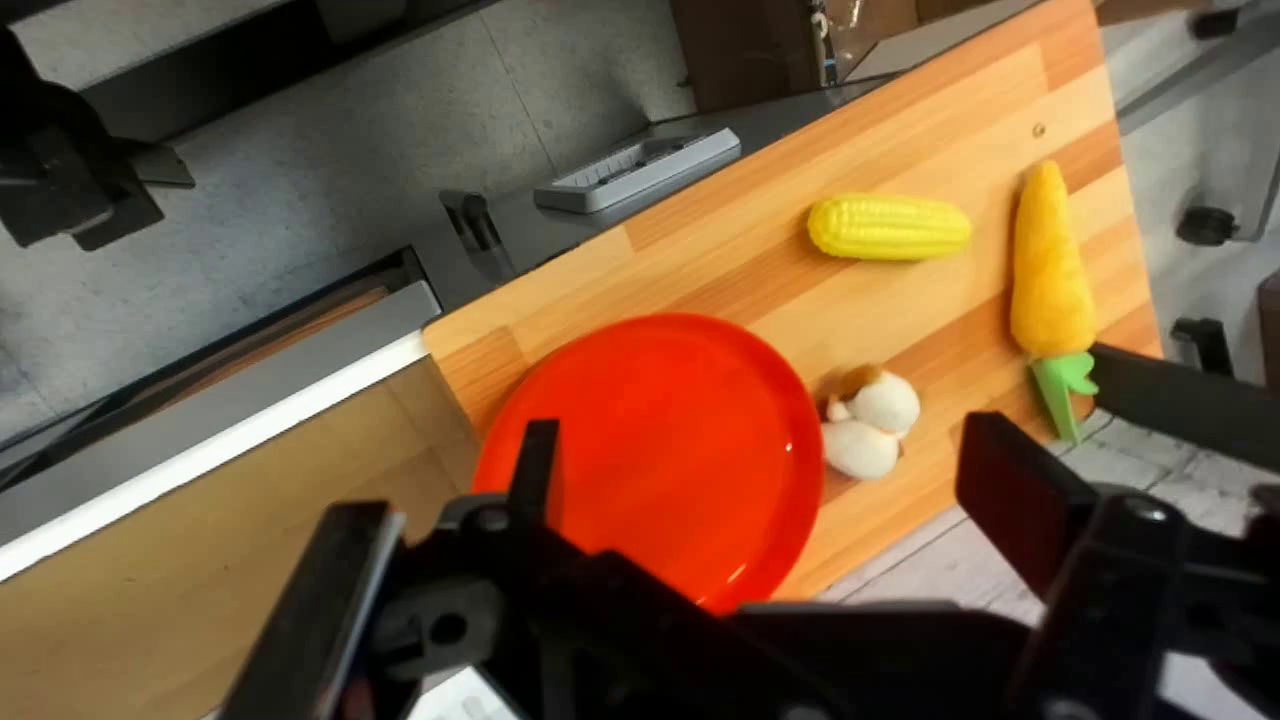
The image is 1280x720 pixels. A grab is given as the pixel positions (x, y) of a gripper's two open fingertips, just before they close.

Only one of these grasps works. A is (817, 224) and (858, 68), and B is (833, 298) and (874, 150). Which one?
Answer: B

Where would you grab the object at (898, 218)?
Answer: [[874, 278], [887, 175]]

